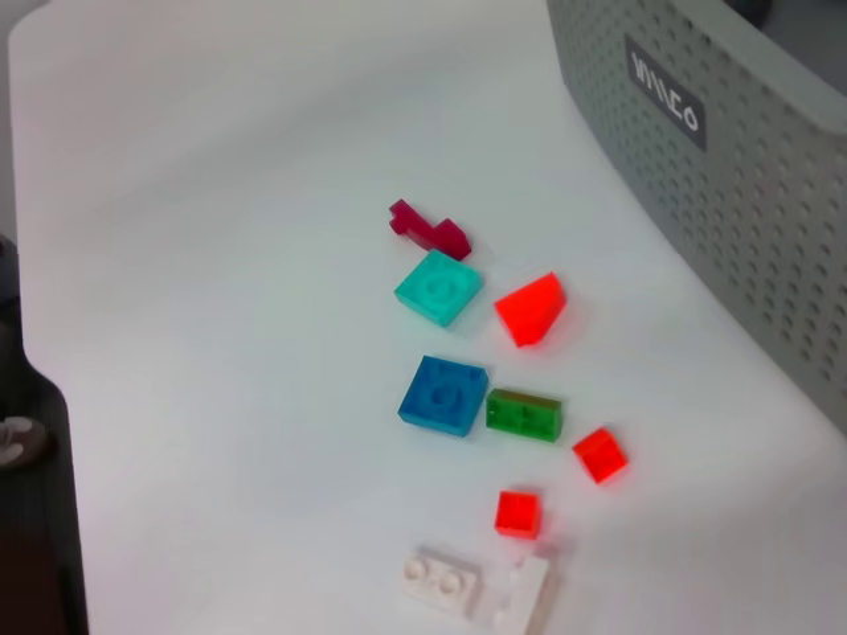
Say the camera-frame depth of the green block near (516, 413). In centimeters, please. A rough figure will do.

approx. 35 centimeters

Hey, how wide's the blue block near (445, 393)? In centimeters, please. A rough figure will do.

approx. 3 centimeters

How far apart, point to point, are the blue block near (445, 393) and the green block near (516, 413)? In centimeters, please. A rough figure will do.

approx. 3 centimeters

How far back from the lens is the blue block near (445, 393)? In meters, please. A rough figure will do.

approx. 0.36 meters

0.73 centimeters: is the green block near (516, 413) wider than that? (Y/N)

Y

